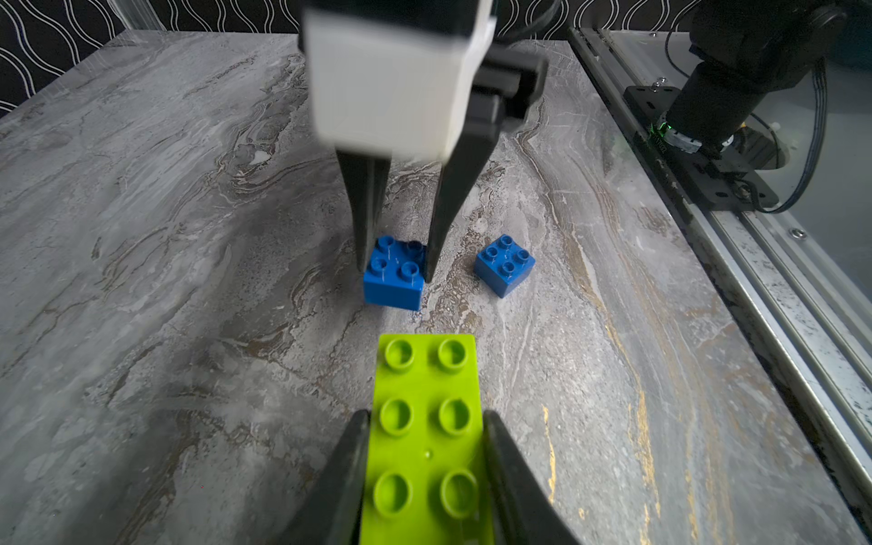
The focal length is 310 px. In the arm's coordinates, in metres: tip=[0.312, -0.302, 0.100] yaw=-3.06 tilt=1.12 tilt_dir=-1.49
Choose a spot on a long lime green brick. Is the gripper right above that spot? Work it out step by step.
Long lime green brick: at (425, 492)
Spot straight below the gripper: (430, 430)
Offset right in the image ≈ -0.001 m
Offset up in the image ≈ -0.015 m
Image right, in the arm's axes = (cos(yaw), sin(yaw)) = (cos(-3.06), sin(-3.06)) = (-0.997, -0.082)
Image up, in the arm's axes = (-sin(yaw), cos(yaw)) = (0.082, -0.997)
Move = offset right · image right + offset up · image up = -0.001 · (-0.997, -0.082) + (-0.015) · (0.082, -0.997) = (0.000, 0.015) m
Target = tip + move = (0.312, -0.302) + (0.000, 0.015) = (0.312, -0.287) m
Distance to move = √(0.000² + 0.015²) = 0.015 m
Lined up (within 0.02 m)? 0.015 < 0.02, so yes
